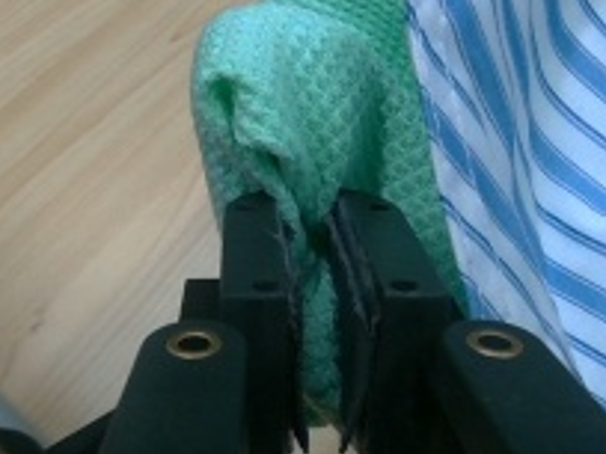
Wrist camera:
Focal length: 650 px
What's the z-distance of the spot at x=99, y=238 from the camera?
10.4 inches
Is the spot at x=117, y=393 more remote from the camera than the spot at x=360, y=84?
Yes
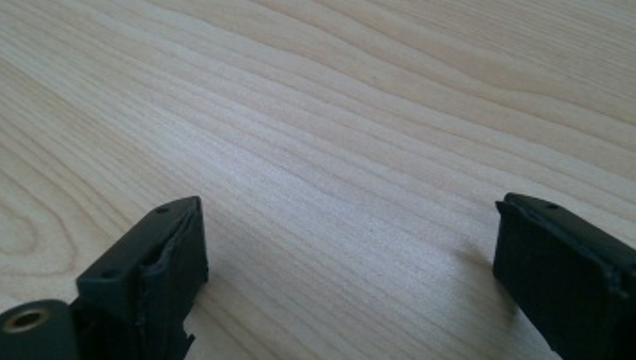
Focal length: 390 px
What's the z-distance of the spot at x=0, y=0 from the camera?
6.4 inches
Is the spot at x=481, y=220 more remote from the camera than the spot at x=576, y=350?
Yes
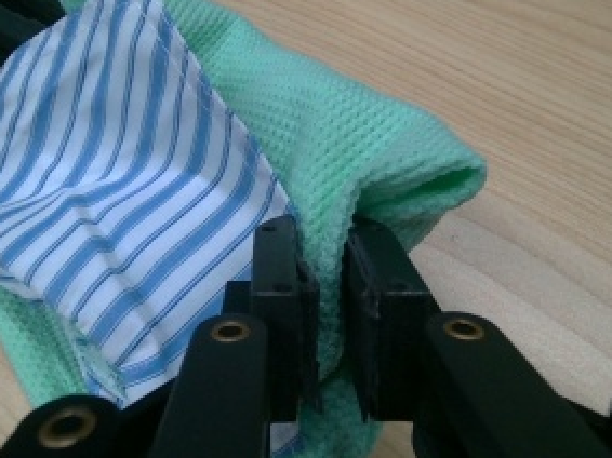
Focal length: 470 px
What's the z-distance of the spot at x=533, y=299 from the camera?
5.6 inches
Is the spot at x=115, y=290 more remote from the camera than the spot at x=1, y=59?
No
